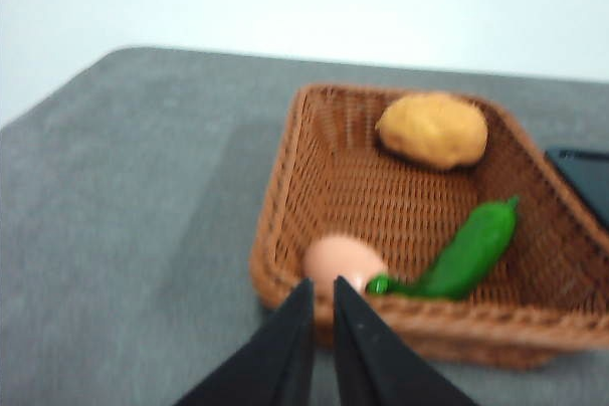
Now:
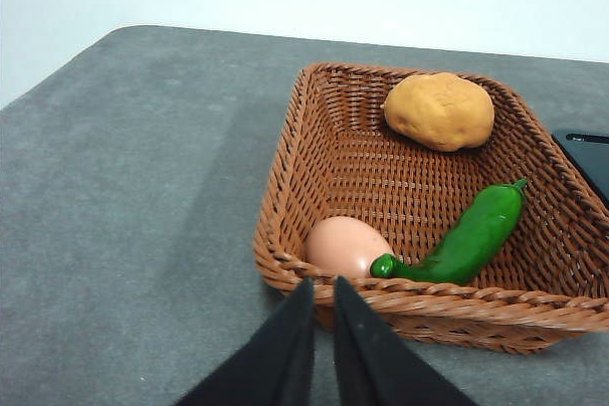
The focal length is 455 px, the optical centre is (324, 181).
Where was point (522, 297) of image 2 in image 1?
[517, 315]
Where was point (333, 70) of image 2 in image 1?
[328, 91]
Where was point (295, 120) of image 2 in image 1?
[291, 139]
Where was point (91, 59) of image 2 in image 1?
[90, 80]
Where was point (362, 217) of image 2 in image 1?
[357, 235]
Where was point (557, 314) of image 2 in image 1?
[551, 331]
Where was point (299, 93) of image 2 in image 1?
[295, 113]
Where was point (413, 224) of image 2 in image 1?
[408, 242]
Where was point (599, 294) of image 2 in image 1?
[593, 312]
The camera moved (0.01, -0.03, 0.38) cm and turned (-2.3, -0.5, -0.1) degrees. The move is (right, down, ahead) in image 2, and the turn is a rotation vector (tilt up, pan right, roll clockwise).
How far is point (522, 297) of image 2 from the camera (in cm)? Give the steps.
Same point in image 1: (517, 315)
Lens distortion: small
Corrected for the turn = (517, 315) rotated by (2.3, 0.5, 0.1) degrees = (519, 296)
Shift in x = 519 - 522 = -3 px, too small to triangulate
Estimated depth: about 19.9 cm
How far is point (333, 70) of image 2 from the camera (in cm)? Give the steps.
Same point in image 1: (328, 91)
Lens distortion: small
Corrected for the turn = (328, 91) rotated by (2.3, 0.5, 0.1) degrees = (332, 72)
Shift in y = 72 - 70 = 2 px, too small to triangulate
Estimated depth: about 43.0 cm
